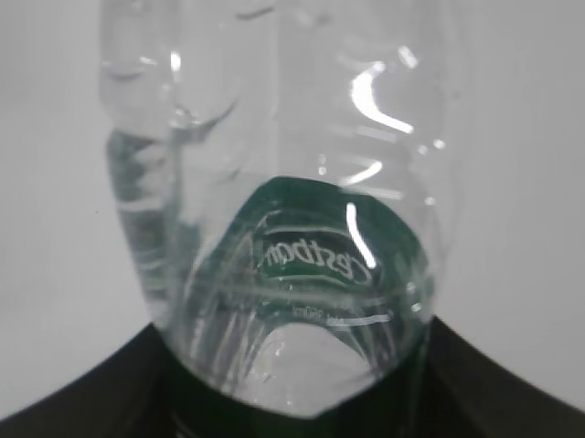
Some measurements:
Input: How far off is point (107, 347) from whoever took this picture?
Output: 31.3 cm.
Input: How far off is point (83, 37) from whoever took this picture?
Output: 25.1 cm.
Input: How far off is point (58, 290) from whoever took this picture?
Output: 25.1 cm.
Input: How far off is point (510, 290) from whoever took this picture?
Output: 31.3 cm.
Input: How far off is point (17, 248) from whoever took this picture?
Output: 21.6 cm.
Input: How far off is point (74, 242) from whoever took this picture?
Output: 26.3 cm.
